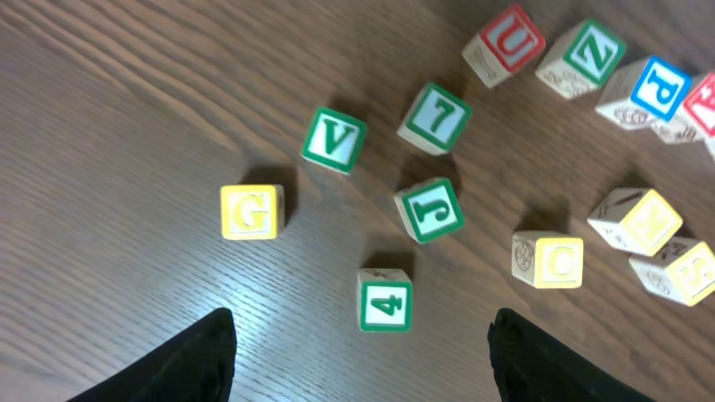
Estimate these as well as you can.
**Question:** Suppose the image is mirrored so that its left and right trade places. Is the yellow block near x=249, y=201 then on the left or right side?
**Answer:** right

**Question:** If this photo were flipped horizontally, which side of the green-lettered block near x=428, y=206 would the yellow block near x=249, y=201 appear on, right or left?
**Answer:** right

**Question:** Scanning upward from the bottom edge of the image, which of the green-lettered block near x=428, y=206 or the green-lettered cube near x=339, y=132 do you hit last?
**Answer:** the green-lettered cube

